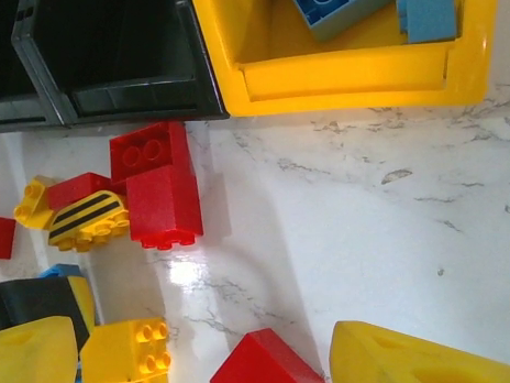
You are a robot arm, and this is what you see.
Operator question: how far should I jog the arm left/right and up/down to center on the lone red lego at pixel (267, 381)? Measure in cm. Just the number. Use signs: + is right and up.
2.9, -9.4
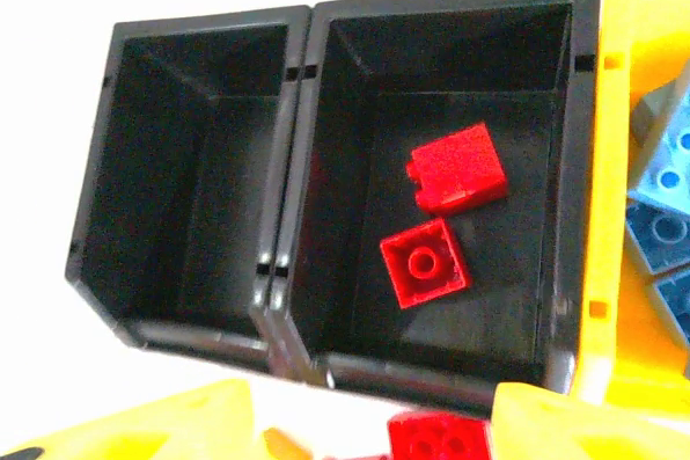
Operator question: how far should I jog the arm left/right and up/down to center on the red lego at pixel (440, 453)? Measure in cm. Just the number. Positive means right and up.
3.2, -11.4
